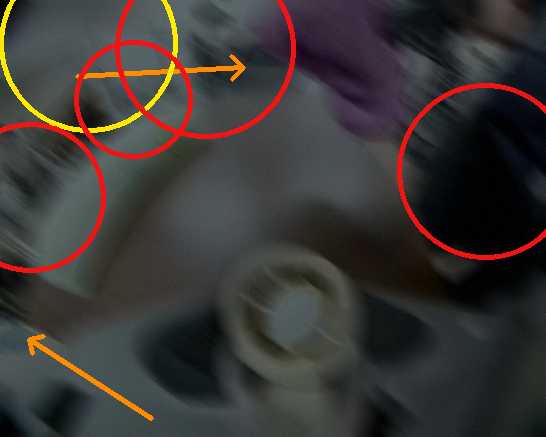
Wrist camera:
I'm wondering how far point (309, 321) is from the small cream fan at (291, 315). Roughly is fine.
about 1 cm

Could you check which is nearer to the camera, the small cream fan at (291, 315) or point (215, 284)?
the small cream fan at (291, 315)

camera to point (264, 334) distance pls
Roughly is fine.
about 7 cm

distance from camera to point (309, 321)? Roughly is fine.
about 6 cm

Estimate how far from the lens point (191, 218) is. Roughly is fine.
about 15 cm

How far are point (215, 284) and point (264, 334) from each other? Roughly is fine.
about 7 cm

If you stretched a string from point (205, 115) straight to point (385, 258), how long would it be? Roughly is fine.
about 46 cm

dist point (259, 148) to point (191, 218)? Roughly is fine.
about 15 cm

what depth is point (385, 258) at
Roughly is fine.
about 12 cm

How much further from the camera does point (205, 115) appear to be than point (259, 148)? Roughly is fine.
about 11 cm

